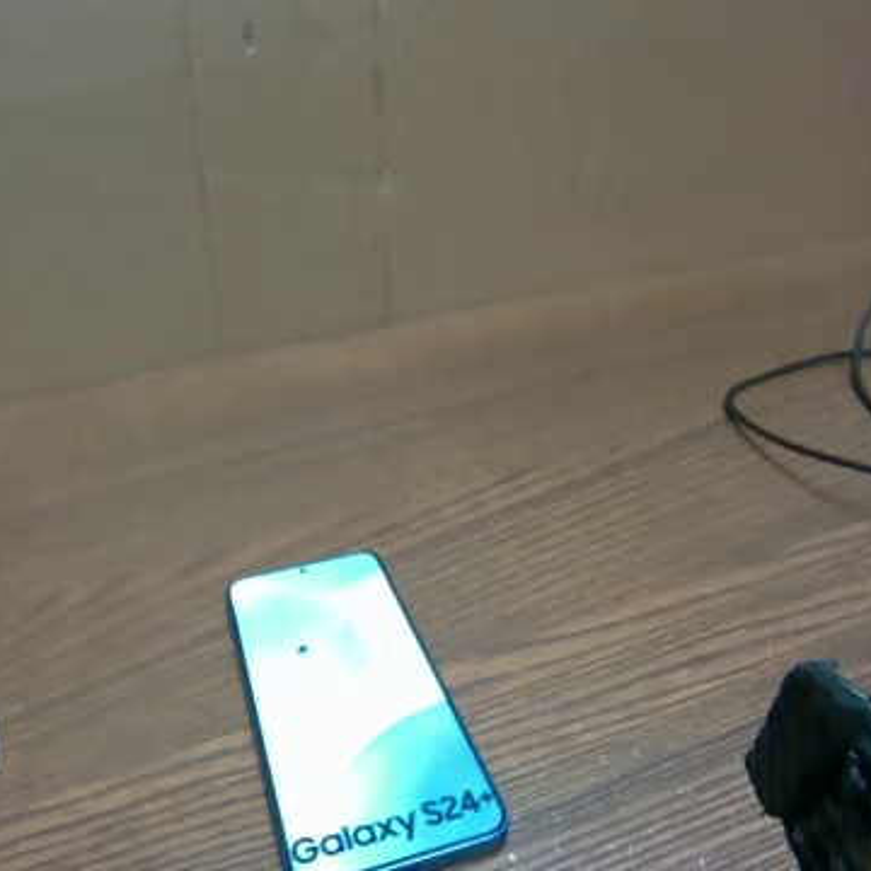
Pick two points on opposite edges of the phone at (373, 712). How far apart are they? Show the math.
Real size ≈ 7.5 cm
Opposite edges: (257, 739), (448, 696)
Size in pixels = √((448 - 257)² + (739 - 696)²) = 196 px
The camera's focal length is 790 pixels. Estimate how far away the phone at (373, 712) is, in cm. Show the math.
Distance = focal length × real size / size in pixels = 790 × 7.5 / 196 = 30.2 cm
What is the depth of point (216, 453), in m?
0.498
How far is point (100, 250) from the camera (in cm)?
57.2
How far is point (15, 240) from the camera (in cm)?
54.9
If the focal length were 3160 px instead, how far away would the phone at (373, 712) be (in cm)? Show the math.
Distance = focal length × real size / size in pixels = 3160 × 7.5 / 196 = 120.9 cm
